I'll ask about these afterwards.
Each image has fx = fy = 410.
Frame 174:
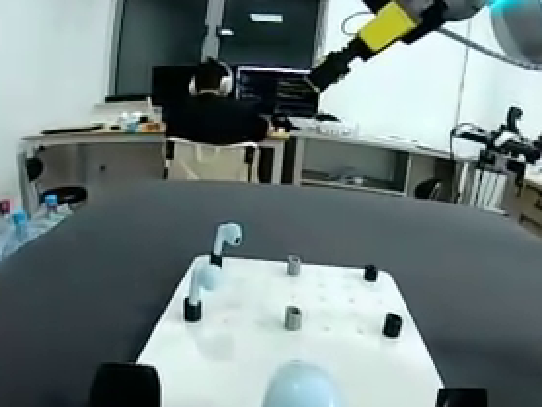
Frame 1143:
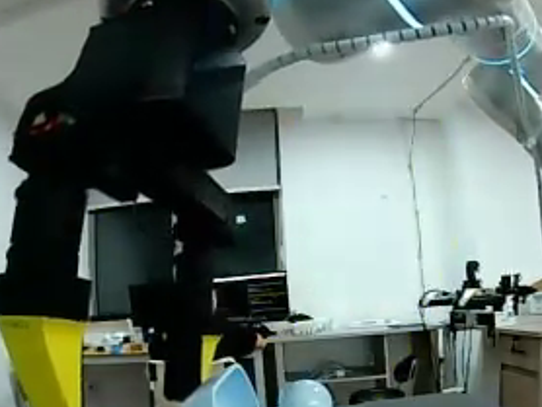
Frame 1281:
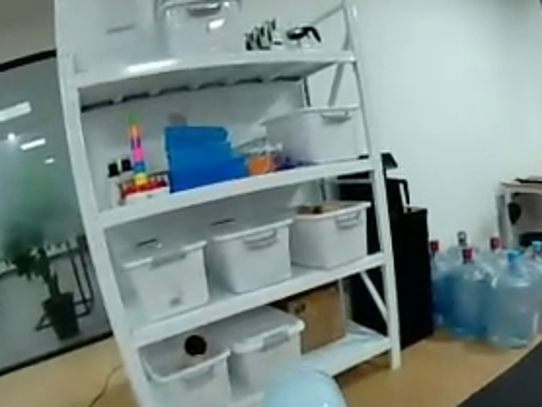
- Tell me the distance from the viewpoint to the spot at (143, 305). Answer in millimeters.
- 1344 mm
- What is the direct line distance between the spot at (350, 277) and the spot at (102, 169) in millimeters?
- 1346 mm
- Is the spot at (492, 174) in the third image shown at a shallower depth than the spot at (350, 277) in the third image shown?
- nope
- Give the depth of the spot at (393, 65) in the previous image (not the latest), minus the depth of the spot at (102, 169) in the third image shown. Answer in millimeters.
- 820 mm
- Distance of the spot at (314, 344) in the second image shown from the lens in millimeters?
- 2680 mm
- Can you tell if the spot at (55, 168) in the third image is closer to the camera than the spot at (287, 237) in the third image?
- nope
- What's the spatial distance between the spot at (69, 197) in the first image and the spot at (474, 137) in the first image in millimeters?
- 2246 mm
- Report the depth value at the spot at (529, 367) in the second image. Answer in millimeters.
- 1485 mm
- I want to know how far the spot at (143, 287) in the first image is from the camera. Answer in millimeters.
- 293 mm
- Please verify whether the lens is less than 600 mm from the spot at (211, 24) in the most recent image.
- nope
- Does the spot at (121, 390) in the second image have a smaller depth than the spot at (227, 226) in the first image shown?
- nope
